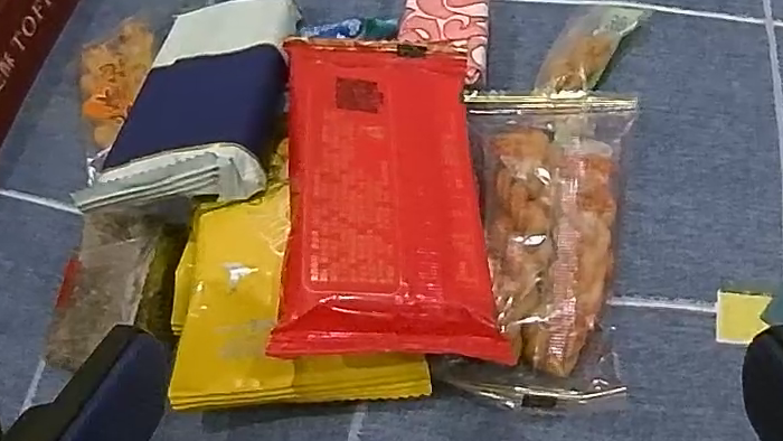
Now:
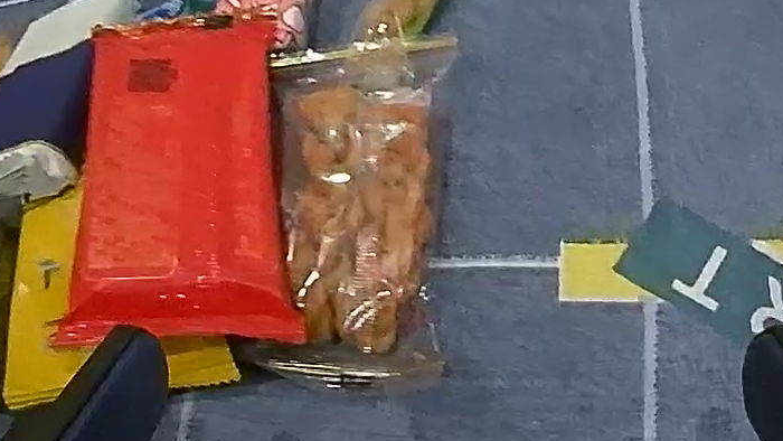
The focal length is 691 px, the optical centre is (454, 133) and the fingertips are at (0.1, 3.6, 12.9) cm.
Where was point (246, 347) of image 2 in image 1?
[439, 364]
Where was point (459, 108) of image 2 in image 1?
[631, 161]
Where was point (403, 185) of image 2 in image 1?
[595, 229]
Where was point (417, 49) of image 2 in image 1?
[602, 105]
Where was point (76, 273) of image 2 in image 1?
[291, 283]
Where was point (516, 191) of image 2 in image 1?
[680, 243]
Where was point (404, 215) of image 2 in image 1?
[596, 256]
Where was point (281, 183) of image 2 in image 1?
[481, 214]
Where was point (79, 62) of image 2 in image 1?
[261, 68]
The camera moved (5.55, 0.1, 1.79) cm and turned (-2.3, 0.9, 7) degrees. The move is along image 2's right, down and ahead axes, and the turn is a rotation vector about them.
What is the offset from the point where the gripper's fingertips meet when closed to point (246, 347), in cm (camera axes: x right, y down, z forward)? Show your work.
Same point in image 1: (439, 364)
Lens distortion: significant, but it mostly cancels in the depth
Corrected for the turn = (439, 364) rotated by (2.3, -0.9, -7) degrees = (455, 334)
Disparity in x = 455 - 246 = 209 px
Pixels from centre = 455 - 454 = 1 px
Depth = (focal length × move right - pixels from centre × move ahead) / disparity = (691 × 5.55 - 1 × 1.79) / 209 = (3835.05 - 1.79) / 209 = 3833.26 / 209 = 18.3 cm
Right of the camera ≈ -5.9 cm
Down from the camera ≈ 6.1 cm
From the fingertips = (right, down, depth) - fingertips = (-5.9, 6.1, 18.3) - (0.1, 3.6, 12.9) = (-6.0, 2.5, 5.4) cm
If I closed now, would that point be between the fingertips? no
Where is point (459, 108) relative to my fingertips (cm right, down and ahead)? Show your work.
Same point in image 1: (631, 161)
Lens distortion: small
Corrected for the turn = (631, 161) rotated by (2.3, -0.9, -7) degrees = (620, 112)
Disparity in x = 620 - 459 = 161 px
Pixels from centre = 620 - 454 = 166 px
Depth = (focal length × move right - pixels from centre × move ahead) / disparity = (691 × 5.55 - 166 × 1.79) / 161 = (3835.05 - 297.14) / 161 = 3537.91 / 161 = 22.0 cm
Right of the camera = (x - centre x) × depth / focal length = (459 - 454) × 22.0 / 691 = 0.2 cm
Down from the camera = (y - centre y) × depth / focal length = (108 - 133) × 22.0 / 691 = -0.8 cm
From the fingertips = (right, down, depth) - fingertips = (0.2, -0.8, 22.0) - (0.1, 3.6, 12.9) = (0.1, -4.4, 9.1) cm
If I closed now, would that point be between the fingertips? no
